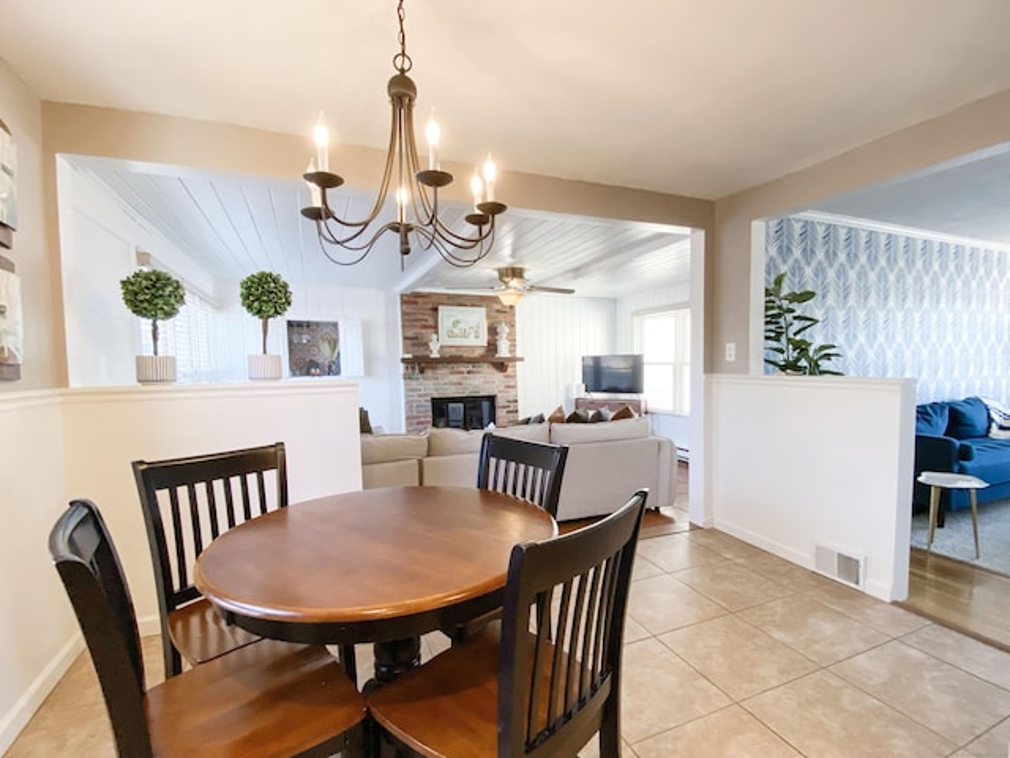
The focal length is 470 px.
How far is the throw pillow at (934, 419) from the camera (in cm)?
392.8
